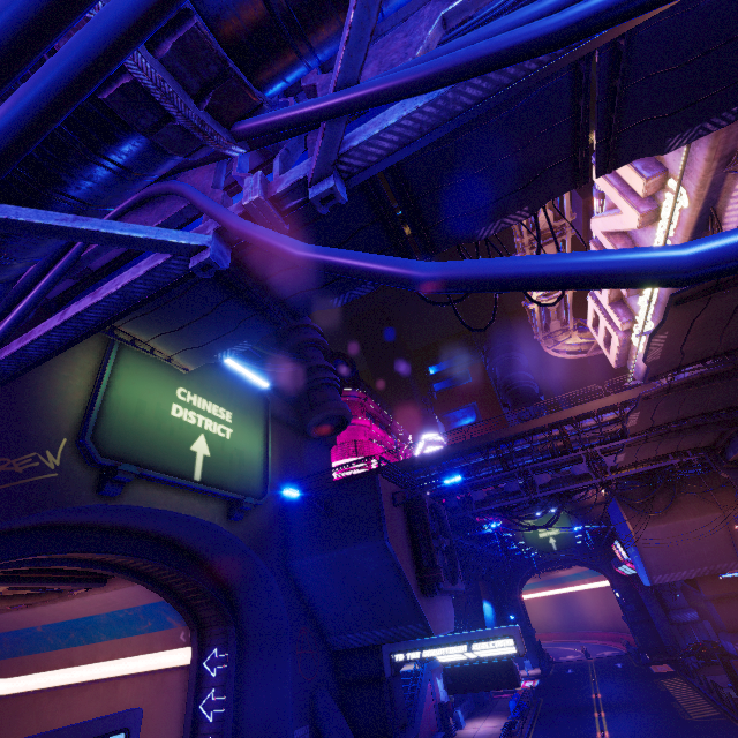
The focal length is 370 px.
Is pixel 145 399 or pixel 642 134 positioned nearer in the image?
pixel 642 134

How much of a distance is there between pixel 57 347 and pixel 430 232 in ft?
25.5

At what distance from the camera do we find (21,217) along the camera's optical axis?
2457mm

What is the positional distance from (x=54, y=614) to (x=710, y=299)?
28.0m

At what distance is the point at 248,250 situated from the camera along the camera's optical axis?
8.80 meters

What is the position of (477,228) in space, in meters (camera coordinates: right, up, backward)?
(2.70, 3.48, -9.16)

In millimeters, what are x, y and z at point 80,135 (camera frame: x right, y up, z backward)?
(-1885, 1524, -2408)

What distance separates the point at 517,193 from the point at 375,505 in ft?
41.3

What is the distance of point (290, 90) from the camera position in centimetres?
405

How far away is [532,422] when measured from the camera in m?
28.5

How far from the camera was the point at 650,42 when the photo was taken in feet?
21.3

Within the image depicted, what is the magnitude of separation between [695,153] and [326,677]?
75.0 ft

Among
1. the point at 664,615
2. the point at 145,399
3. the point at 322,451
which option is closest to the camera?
the point at 145,399

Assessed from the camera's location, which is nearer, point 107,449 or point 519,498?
point 107,449

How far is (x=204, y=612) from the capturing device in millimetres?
16531

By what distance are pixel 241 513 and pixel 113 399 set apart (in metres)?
6.42

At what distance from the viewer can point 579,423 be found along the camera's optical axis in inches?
1088

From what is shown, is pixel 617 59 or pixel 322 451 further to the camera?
pixel 322 451

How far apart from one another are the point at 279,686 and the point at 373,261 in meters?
18.3

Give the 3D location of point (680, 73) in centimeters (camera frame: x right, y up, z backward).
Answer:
(590, 560, -698)

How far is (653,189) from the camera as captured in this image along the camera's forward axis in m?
11.8

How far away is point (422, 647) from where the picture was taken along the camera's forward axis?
13867 mm

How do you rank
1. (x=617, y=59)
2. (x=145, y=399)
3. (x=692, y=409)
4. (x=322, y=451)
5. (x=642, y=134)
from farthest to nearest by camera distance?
(x=322, y=451), (x=692, y=409), (x=145, y=399), (x=642, y=134), (x=617, y=59)
